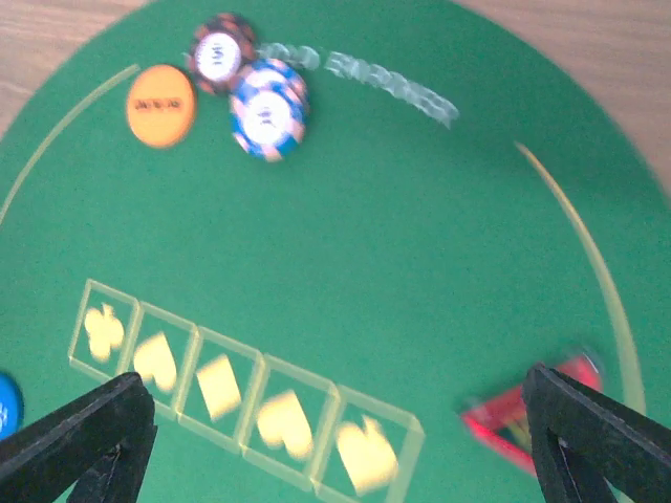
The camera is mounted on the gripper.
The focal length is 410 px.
With the camera looking straight north, which compass direction, west or east, leads from the blue chip @ 11,395 toward the orange disc @ 161,96?
Answer: east
If a tool must reach the blue chip @ 11,395 from the side not facing the orange disc @ 161,96, is that left or right, from the camera's view?
Answer: left
A curtain is lowered over the photo from its top edge. Which of the blue chip @ 11,395 or the orange disc @ 161,96 gets covered first?
Answer: the orange disc
